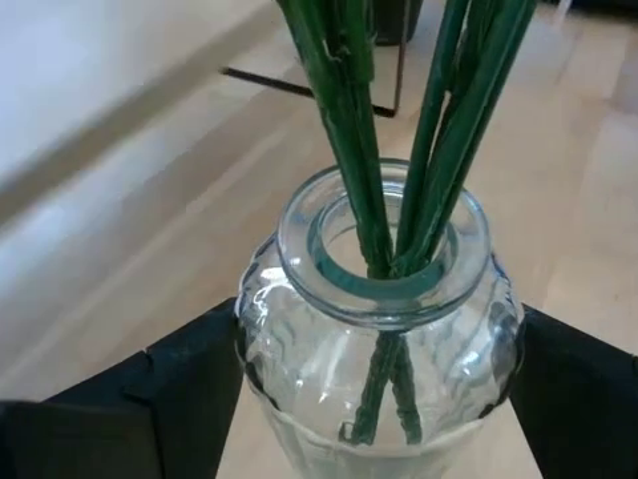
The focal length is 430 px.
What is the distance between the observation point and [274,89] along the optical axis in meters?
0.415

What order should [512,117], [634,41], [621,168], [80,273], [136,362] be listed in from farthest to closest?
[634,41] > [512,117] > [621,168] > [80,273] > [136,362]

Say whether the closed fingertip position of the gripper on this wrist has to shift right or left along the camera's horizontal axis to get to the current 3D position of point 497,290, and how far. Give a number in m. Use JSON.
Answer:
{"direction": "right", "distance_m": 0.027}

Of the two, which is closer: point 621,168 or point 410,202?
point 410,202

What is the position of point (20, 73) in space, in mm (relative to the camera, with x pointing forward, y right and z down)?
(145, -102, -56)

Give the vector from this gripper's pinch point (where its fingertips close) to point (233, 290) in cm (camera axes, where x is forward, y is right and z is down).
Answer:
(15.5, -6.2, 1.1)

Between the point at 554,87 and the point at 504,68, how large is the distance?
1.327 feet

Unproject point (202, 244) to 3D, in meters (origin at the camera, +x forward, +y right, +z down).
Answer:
(0.290, -0.079, 0.003)

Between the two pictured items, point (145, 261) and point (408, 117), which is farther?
point (408, 117)

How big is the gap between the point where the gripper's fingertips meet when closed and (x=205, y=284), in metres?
0.179

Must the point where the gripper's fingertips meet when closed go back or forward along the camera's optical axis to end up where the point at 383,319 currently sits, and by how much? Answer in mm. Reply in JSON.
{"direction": "back", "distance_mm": 27}

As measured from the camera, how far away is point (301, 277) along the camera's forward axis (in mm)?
88

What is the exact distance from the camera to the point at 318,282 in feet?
0.284

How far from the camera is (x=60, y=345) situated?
24.2 centimetres

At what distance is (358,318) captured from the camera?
0.082 meters

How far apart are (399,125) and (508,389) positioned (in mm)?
311

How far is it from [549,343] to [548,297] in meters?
0.201

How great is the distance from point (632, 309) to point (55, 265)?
14.05 inches

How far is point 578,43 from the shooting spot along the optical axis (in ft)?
1.498

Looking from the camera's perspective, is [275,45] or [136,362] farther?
[275,45]

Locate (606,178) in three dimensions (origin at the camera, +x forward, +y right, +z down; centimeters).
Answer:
(31.7, 21.3, -4.5)

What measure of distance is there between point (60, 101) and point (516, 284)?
248 mm

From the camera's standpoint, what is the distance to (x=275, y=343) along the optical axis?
0.089 m

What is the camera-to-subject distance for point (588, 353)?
2.83 inches

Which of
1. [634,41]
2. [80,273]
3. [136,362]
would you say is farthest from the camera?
[634,41]

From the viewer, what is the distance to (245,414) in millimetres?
214

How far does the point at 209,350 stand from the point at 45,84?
117 millimetres
